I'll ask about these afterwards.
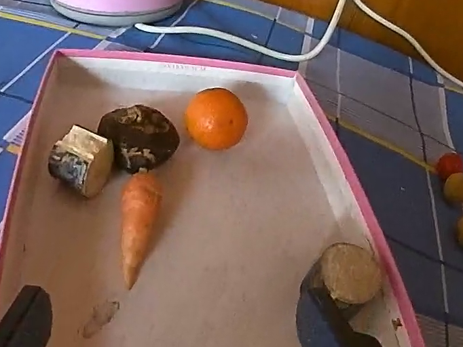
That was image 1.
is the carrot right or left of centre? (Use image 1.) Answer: Left.
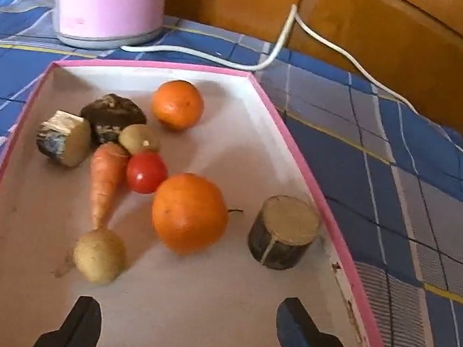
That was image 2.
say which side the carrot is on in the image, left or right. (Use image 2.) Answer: Left.
